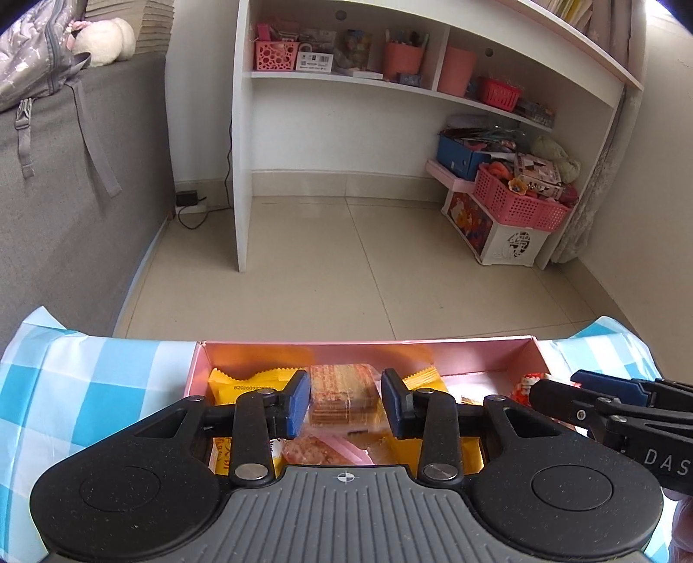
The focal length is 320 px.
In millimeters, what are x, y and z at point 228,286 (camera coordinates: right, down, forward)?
(-283, -31, 739)

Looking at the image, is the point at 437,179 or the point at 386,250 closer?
the point at 386,250

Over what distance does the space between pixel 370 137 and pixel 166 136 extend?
655 millimetres

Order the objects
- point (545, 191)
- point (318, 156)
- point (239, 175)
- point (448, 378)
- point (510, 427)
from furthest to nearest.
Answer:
1. point (318, 156)
2. point (545, 191)
3. point (239, 175)
4. point (448, 378)
5. point (510, 427)

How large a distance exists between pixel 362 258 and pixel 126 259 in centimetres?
61.1

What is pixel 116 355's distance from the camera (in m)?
0.216

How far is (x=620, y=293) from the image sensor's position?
0.766 m

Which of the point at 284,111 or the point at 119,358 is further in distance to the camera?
the point at 284,111

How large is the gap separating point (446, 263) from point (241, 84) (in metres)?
0.737

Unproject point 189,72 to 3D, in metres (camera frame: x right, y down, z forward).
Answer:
(-0.451, -0.648, 0.671)

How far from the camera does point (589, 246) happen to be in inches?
34.43

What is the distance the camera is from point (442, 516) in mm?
47

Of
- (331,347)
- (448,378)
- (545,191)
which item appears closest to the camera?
(331,347)

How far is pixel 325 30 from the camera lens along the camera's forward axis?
0.627m

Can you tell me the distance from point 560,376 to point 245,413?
0.303 meters

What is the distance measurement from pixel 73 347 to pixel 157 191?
2.205ft

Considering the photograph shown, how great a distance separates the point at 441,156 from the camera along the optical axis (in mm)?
1039

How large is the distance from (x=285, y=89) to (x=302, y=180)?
329 millimetres

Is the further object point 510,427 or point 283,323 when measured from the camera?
point 283,323

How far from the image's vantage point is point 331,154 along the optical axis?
1024 millimetres

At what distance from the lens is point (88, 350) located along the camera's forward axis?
0.692ft

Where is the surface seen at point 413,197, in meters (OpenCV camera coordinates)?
(0.255, -0.392, 1.183)

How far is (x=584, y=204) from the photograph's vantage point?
0.787m
